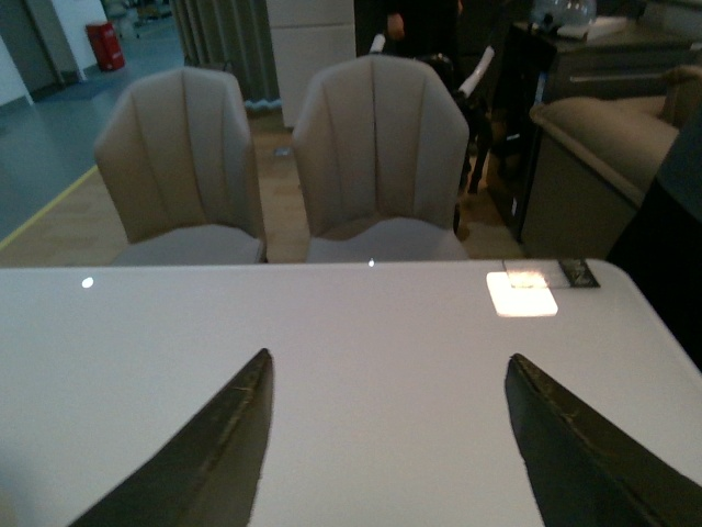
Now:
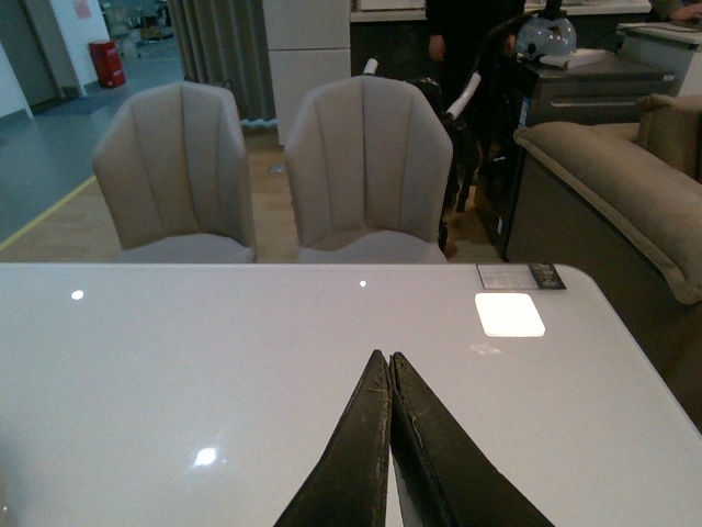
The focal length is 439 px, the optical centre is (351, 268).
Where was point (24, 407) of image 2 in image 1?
[31, 427]
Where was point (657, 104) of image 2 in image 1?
[685, 77]
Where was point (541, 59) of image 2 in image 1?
[558, 31]
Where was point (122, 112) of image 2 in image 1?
[121, 101]
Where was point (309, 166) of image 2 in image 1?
[319, 153]
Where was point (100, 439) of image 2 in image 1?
[111, 461]
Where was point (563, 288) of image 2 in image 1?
[597, 286]
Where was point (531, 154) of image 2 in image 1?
[549, 133]
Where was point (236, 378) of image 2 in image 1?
hidden
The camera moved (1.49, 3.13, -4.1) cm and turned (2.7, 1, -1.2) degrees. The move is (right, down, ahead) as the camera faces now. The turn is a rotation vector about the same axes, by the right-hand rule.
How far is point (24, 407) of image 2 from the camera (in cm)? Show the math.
Match in image 1: (31, 427)
Lens distortion: small
Without the rotation = (31, 427) rotated by (-2.7, -1, 1.2) degrees = (9, 446)
Shift in y = 446 - 407 = 39 px
Pixels from centre = 446 - 268 = 178 px
Depth = (focal length * move down - pixels from centre * move ahead) / shift = (439 * 3.13 - 178 * (-4.1)) / 39 = (1374.07 - (-729.8)) / 39 = 2103.87 / 39 = 53.9 cm
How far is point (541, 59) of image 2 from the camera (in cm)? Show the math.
Match in image 1: (558, 31)
Lens distortion: small
Without the rotation = (558, 31) rotated by (-2.7, -1, 1.2) degrees = (549, 63)
Shift in x = 549 - 541 = 8 px, too small to triangulate
Estimated depth ≈ 183.7 cm
